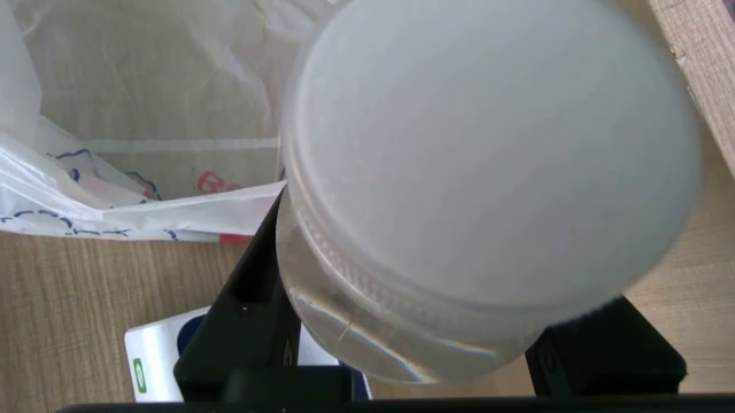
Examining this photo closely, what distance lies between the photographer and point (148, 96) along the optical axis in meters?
0.259

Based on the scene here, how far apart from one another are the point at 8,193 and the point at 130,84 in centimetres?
10.9

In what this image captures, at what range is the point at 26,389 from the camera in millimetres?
184

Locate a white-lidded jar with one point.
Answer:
(482, 171)

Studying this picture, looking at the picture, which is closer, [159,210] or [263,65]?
[159,210]

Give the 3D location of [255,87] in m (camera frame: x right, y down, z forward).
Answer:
(-0.093, -0.097, 0.312)

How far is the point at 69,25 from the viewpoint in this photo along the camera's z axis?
24.0 centimetres

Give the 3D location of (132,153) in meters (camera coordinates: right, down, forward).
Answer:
(-0.154, -0.033, 0.243)

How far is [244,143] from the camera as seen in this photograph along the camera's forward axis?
11.48 inches

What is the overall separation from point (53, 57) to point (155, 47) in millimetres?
62

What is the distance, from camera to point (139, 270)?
226 millimetres

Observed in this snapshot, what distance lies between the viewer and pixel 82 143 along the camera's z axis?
22.5 centimetres

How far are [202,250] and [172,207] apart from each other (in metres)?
0.064

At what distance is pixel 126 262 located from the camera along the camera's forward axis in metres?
0.223

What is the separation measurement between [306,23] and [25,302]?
29.5 centimetres

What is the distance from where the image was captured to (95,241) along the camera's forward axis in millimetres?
216

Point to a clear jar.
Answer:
(494, 149)
